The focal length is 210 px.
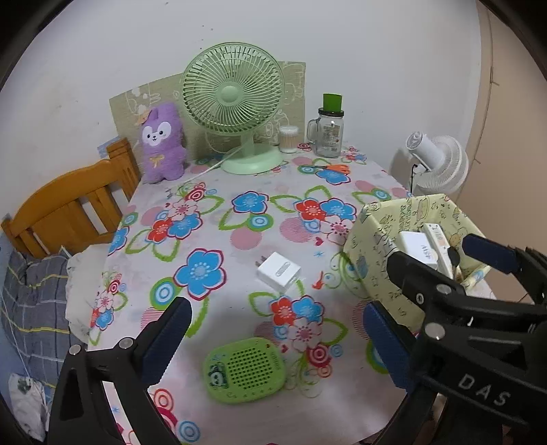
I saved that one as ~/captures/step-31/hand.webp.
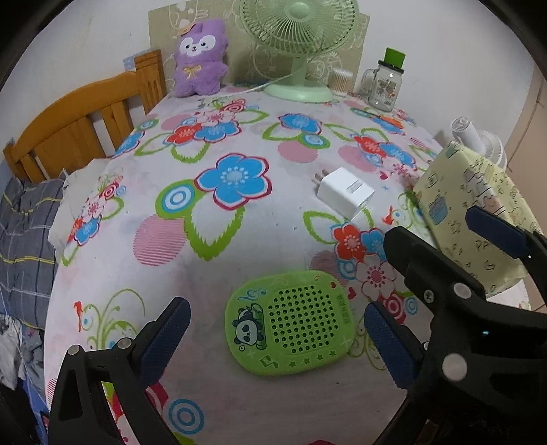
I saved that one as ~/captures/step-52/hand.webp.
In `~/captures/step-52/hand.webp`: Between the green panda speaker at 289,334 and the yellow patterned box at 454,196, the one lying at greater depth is the yellow patterned box.
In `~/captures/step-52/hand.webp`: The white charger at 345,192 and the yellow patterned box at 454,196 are 125 mm apart.
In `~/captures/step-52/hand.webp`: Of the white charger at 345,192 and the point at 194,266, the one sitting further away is the white charger at 345,192.
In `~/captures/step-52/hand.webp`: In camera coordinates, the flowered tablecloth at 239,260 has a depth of 169 mm.
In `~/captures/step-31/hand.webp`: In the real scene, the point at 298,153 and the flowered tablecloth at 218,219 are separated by 343 mm, point to point.
